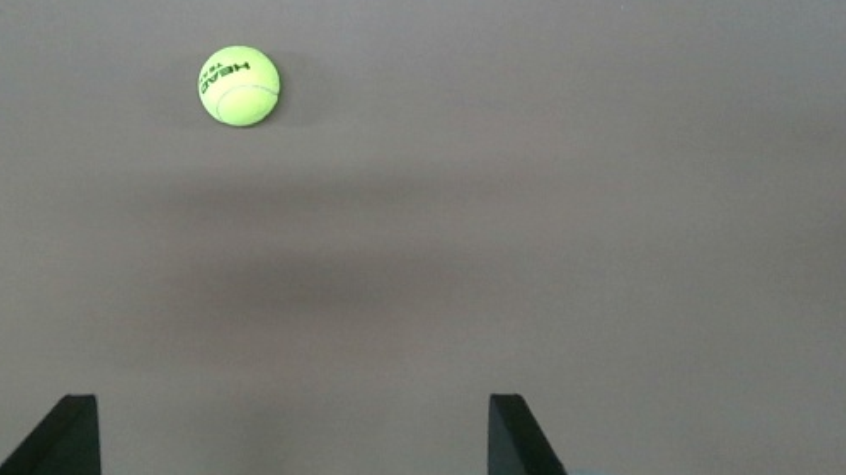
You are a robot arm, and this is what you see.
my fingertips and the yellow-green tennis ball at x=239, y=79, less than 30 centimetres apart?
No
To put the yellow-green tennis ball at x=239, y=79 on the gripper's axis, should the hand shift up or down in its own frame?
Up
